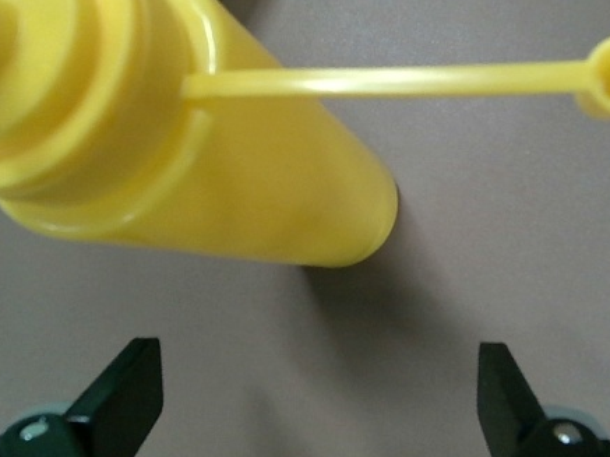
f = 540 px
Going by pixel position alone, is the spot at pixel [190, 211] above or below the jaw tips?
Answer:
above
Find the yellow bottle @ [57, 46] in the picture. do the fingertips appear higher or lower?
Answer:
lower
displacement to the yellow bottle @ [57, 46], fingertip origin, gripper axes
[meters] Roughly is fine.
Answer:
left: 0.03, then up: 0.08, then back: 0.09
